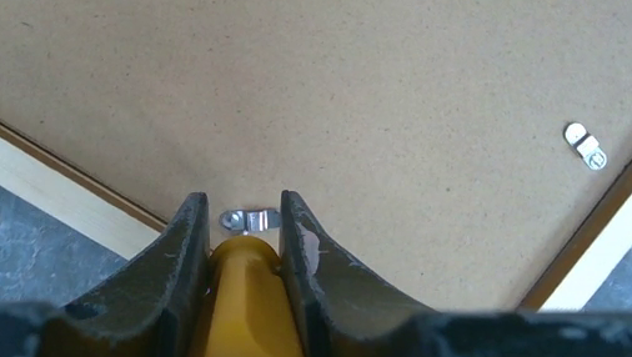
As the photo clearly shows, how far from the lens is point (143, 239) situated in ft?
0.632

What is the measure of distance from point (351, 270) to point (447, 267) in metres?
0.138

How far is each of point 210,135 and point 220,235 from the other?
87mm

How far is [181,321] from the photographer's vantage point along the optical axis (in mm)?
68

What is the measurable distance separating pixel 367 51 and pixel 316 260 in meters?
0.113

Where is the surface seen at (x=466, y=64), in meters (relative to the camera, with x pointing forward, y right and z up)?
(0.200, 0.054, 0.042)

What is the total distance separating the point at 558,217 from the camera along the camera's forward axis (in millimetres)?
226

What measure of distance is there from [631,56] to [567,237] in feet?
0.241

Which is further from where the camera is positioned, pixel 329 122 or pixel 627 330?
pixel 329 122

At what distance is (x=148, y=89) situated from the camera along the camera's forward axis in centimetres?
18.0

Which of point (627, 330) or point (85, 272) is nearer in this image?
point (627, 330)

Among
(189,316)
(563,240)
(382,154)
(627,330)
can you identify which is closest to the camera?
(627,330)

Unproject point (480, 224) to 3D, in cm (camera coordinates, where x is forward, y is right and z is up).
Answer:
(22.0, 6.3, -1.7)

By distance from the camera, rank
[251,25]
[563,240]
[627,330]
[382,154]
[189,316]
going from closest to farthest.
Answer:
[627,330], [189,316], [251,25], [382,154], [563,240]

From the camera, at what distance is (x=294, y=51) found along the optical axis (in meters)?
0.187

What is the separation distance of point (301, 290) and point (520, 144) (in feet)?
0.501

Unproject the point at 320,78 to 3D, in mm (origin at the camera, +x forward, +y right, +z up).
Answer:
(191, 1, 36)

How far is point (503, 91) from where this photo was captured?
0.206 metres

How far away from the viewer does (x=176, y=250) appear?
100 mm

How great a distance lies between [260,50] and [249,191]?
0.051m

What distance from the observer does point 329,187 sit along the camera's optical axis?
0.667 feet

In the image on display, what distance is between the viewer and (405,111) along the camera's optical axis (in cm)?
20.1

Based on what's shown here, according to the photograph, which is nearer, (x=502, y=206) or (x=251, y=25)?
(x=251, y=25)
